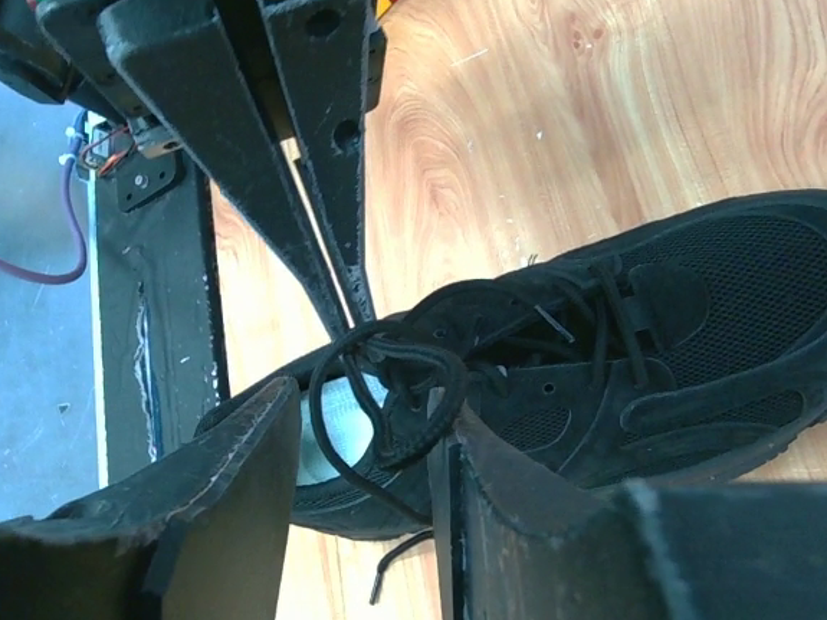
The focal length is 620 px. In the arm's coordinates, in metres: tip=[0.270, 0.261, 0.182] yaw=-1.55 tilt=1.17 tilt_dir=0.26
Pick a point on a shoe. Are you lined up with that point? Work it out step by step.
Shoe: pixel (649, 358)
Going straight down, the gripper lands at: (551, 430)
Gap right in the image ≈ 0.054 m
Gap up in the image ≈ 0.018 m
Image right, in the arm's axes = (cos(yaw), sin(yaw)) = (cos(-1.55), sin(-1.55)) = (0.021, -1.000)
Image up, in the arm's axes = (-sin(yaw), cos(yaw)) = (1.000, 0.021)
Move = gap right · image right + gap up · image up = 0.054 · (0.021, -1.000) + 0.018 · (1.000, 0.021) = (0.019, -0.054) m
New position = tip + move = (0.270, 0.261) + (0.019, -0.054) = (0.289, 0.207) m
Distance to move = √(0.019² + (-0.054)²) = 0.057 m
Lined up (within 0.02 m)? 0.057 ≥ 0.02, so no
